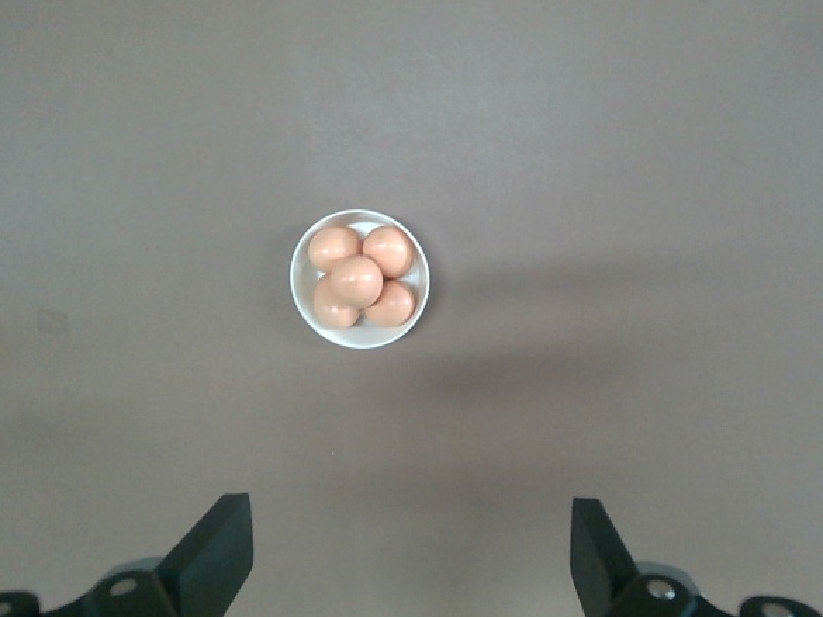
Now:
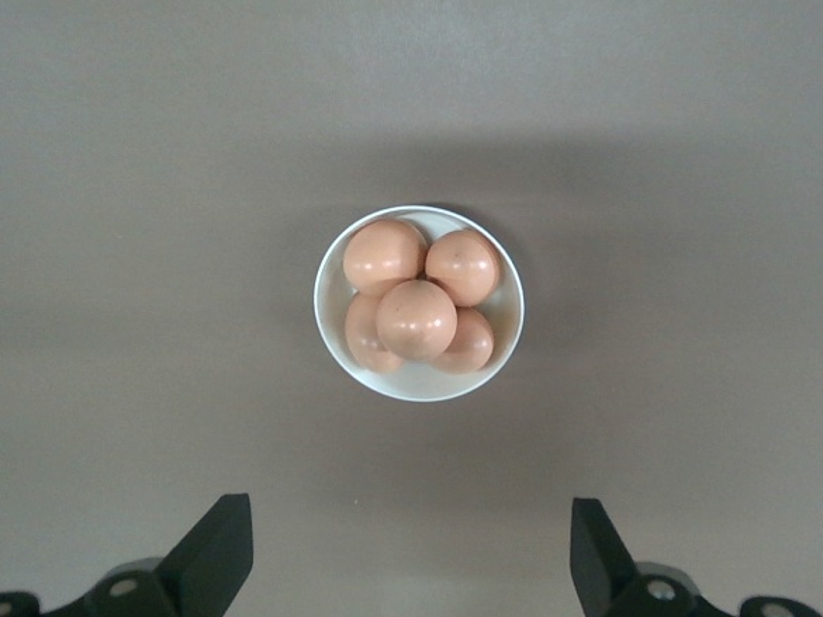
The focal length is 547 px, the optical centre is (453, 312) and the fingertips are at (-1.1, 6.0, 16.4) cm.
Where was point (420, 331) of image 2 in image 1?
[355, 281]
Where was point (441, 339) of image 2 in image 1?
[371, 289]
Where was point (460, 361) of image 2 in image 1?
[389, 314]
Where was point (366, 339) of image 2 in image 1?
[328, 306]
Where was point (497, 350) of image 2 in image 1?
[414, 309]
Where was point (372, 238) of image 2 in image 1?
[327, 234]
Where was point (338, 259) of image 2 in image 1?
[305, 251]
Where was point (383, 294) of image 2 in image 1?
[334, 265]
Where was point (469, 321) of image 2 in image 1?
[394, 286]
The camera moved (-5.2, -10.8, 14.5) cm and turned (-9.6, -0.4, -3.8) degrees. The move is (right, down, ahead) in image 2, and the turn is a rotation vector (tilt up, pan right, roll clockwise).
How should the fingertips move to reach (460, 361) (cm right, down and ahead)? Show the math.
Same point in image 1: (389, 314)
Lens distortion: small
Without the rotation = (389, 314) rotated by (9.6, 0.4, 3.8) degrees = (395, 217)
Shift in y = 217 - 361 = -144 px
Pixels from centre = 217 - 312 = -95 px
Depth = (focal length · move down - pixels from centre · move ahead) / shift = (547 · (-10.8) - (-95) · 14.5) / (-144) = (-5907.6 - (-1377.5)) / (-144) = -4530.1 / (-144) = 31.5 cm
Right of the camera = (x - centre x) · depth / focal length = (460 - 453) · 31.5 / 547 = 0.4 cm
Down from the camera = (y - centre y) · depth / focal length = (361 - 312) · 31.5 / 547 = 2.8 cm
From the fingertips = (right, down, depth) - fingertips = (0.4, 2.8, 31.5) - (-1.1, 6.0, 16.4) = (1.5, -3.2, 15.1) cm
Between the fingers? no
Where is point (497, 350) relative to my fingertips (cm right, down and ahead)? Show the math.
Same point in image 1: (414, 309)
Lens distortion: small
Without the rotation = (414, 309) rotated by (9.6, 0.4, 3.8) degrees = (421, 214)
Shift in y = 214 - 350 = -136 px
Pixels from centre = 214 - 312 = -98 px
Depth = (focal length · move down - pixels from centre · move ahead) / shift = (547 · (-10.8) - (-98) · 14.5) / (-136) = (-5907.6 - (-1421)) / (-136) = -4486.6 / (-136) = 33.0 cm
Right of the camera = (x - centre x) · depth / focal length = (497 - 453) · 33.0 / 547 = 2.7 cm
Down from the camera = (y - centre y) · depth / focal length = (350 - 312) · 33.0 / 547 = 2.3 cm
From the fingertips = (right, down, depth) - fingertips = (2.7, 2.3, 33.0) - (-1.1, 6.0, 16.4) = (3.8, -3.7, 16.6) cm
Between the fingers? no
